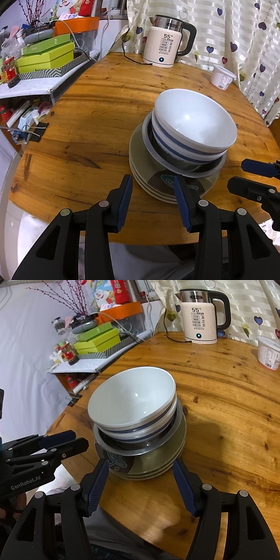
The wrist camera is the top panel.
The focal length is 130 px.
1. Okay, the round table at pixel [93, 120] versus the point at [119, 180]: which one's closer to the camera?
point at [119, 180]
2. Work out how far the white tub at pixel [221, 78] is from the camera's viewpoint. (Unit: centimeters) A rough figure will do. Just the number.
44
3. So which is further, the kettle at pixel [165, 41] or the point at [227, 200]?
kettle at pixel [165, 41]
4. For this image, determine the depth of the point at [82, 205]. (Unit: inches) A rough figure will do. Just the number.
6
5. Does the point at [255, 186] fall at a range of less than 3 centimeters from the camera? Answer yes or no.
no
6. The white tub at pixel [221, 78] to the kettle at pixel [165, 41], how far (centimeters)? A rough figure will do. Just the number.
28
